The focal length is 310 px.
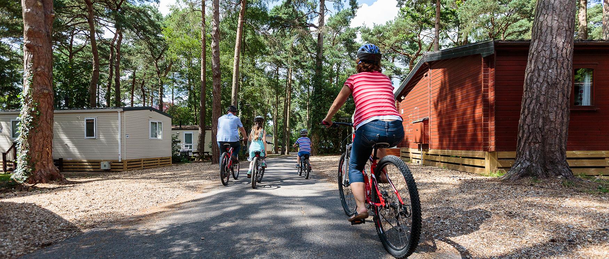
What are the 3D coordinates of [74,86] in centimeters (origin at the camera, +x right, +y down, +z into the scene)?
(-1849, -347, 2456)

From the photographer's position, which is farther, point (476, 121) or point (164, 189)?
point (476, 121)

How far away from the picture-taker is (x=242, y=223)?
12.3 feet

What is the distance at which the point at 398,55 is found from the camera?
27.9 metres

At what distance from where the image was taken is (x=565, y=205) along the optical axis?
4.04 meters

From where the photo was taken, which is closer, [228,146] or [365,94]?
[365,94]

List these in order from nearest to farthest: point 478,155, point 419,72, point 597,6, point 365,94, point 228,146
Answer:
point 365,94, point 228,146, point 478,155, point 419,72, point 597,6

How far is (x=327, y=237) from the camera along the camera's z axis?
10.4 ft

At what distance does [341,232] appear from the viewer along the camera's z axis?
335cm

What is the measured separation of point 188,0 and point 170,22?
50.4 feet

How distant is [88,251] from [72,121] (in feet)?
48.4

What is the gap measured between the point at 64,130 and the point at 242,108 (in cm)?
1166

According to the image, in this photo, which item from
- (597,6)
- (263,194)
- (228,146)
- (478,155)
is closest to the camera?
(263,194)

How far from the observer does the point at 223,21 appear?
20.0 metres

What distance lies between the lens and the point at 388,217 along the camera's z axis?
275cm

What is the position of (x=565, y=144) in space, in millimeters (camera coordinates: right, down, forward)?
(5058, 297, 5914)

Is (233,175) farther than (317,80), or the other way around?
(317,80)

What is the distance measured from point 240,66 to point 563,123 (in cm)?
2825

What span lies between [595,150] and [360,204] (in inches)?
380

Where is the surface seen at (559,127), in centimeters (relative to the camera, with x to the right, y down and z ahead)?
(488, -3, 585)

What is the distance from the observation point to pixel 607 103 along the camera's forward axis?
28.8ft

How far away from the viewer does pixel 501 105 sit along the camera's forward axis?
8.91 m

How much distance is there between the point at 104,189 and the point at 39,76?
3.52m
